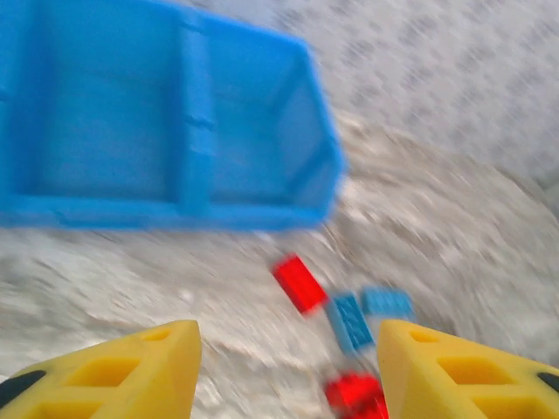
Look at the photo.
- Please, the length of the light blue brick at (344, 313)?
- approx. 0.061m
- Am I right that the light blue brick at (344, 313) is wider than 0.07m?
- no
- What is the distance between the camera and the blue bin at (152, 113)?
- approx. 0.427m
